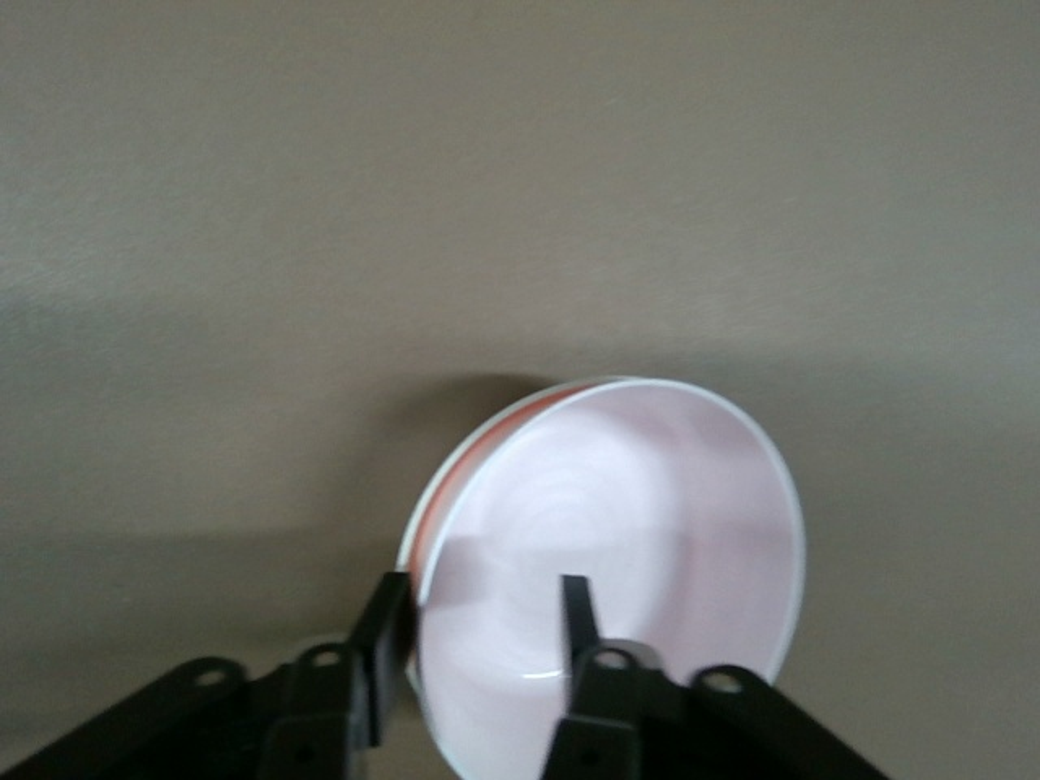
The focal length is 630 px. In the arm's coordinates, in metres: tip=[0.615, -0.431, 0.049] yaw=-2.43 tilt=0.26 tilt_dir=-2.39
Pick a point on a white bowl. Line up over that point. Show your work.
White bowl: at (641, 486)
Going straight down, the gripper lands at: (468, 596)
Gap right in the image ≈ 0.057 m
Gap up in the image ≈ 0.030 m
Image right, in the arm's axes = (cos(yaw), sin(yaw)) = (cos(-2.43), sin(-2.43)) = (-0.757, -0.653)
Image up, in the arm's axes = (-sin(yaw), cos(yaw)) = (0.653, -0.757)
Move = gap right × image right + gap up × image up = 0.057 × (-0.757, -0.653) + 0.030 × (0.653, -0.757) = (-0.024, -0.060) m
Goal = tip + move = (0.615, -0.431) + (-0.024, -0.060) = (0.591, -0.491) m
Distance to move = √((-0.024)² + (-0.060)²) = 0.065 m
Lined up before moving (within 0.02 m)? 0.065 ≥ 0.02, so no
